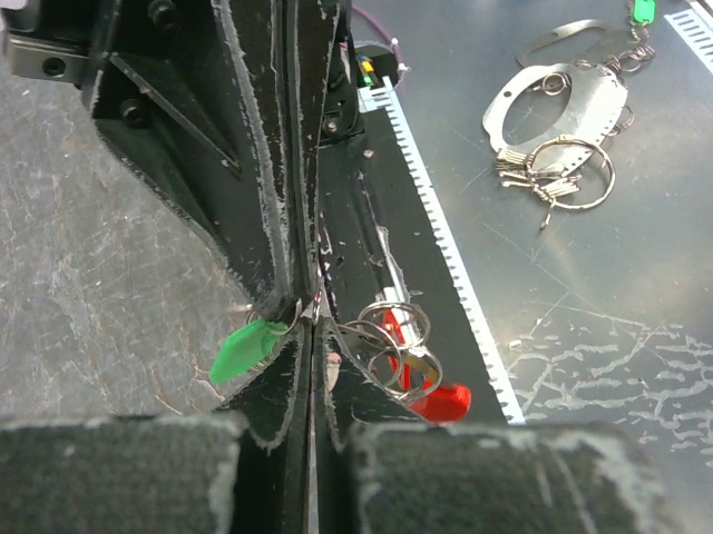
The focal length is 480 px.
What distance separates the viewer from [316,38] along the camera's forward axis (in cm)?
11.7

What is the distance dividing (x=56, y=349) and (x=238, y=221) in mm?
421

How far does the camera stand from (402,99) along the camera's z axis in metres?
0.562

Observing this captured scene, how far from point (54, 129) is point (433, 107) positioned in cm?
46.5

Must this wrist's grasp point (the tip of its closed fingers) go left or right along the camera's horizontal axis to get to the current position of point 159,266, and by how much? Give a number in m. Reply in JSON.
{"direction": "left", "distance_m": 0.187}

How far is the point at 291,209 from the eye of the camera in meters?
0.114

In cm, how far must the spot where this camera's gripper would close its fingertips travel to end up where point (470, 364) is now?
29.9

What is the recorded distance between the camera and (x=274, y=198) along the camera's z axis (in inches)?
4.35

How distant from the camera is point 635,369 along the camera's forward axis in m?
0.412

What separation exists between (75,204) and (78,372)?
199mm

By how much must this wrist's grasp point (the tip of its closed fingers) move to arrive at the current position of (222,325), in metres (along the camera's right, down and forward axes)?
(-0.113, 0.036, 0.297)

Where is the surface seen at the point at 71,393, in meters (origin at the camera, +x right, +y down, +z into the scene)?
(-0.262, 0.116, 0.421)

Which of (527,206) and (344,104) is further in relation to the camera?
(344,104)

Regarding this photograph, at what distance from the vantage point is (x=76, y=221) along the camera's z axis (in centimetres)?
50.6

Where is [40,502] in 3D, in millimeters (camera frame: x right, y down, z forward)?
(-20, 15, 29)

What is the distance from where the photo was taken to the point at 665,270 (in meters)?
0.451

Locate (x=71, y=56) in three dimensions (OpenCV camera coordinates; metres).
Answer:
(-0.078, -0.058, 0.125)

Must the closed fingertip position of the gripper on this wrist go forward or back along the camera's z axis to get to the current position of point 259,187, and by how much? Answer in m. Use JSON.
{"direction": "back", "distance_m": 0.036}

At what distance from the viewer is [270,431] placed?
0.232 feet

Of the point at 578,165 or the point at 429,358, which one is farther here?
the point at 578,165

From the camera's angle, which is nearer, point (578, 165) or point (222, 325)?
point (222, 325)

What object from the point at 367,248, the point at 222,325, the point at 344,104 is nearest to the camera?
the point at 222,325

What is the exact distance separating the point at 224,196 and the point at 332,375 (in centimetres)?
5.6

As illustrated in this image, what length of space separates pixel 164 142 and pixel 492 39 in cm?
56.6

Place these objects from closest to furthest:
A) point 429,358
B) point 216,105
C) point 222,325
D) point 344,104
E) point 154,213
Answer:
point 216,105
point 429,358
point 222,325
point 154,213
point 344,104

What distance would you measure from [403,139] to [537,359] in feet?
0.877

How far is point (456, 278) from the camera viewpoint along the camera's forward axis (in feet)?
1.496
